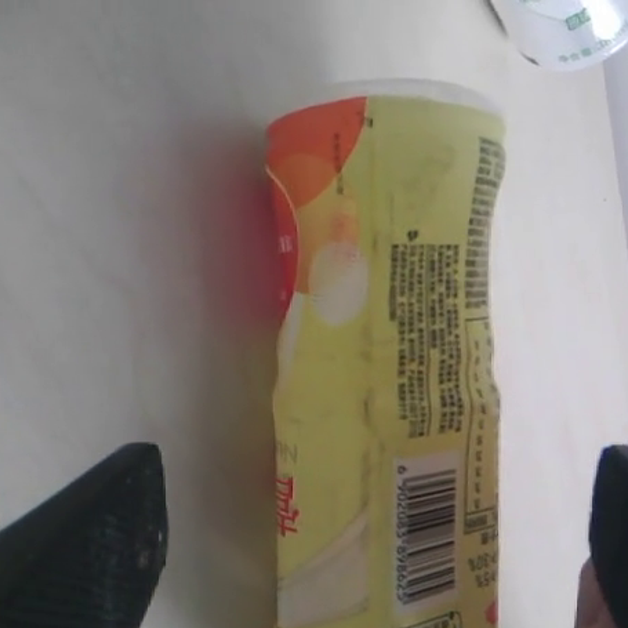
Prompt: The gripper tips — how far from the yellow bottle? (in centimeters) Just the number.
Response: 4.5

